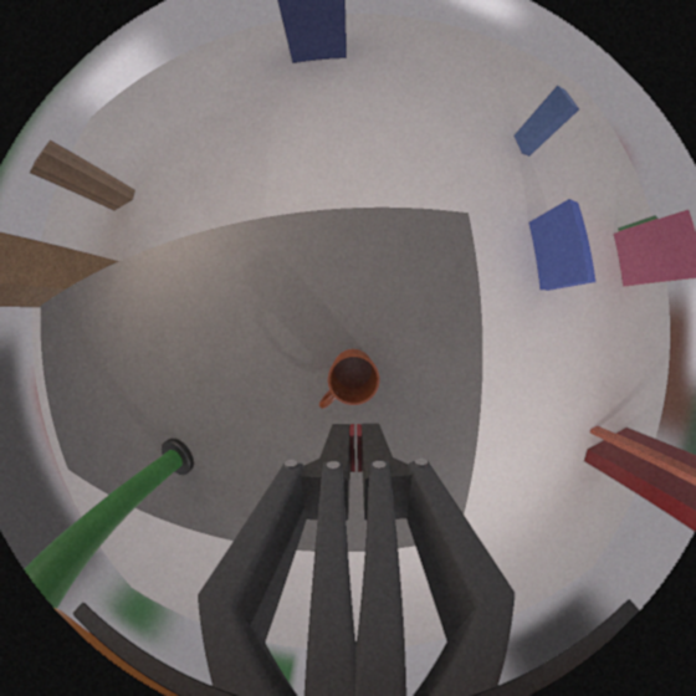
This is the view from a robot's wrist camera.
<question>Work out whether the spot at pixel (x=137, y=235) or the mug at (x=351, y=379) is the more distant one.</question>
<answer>the spot at pixel (x=137, y=235)</answer>
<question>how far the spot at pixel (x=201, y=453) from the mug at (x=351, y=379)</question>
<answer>approx. 14.5 inches</answer>
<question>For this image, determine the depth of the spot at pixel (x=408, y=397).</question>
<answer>approx. 16.4 inches</answer>
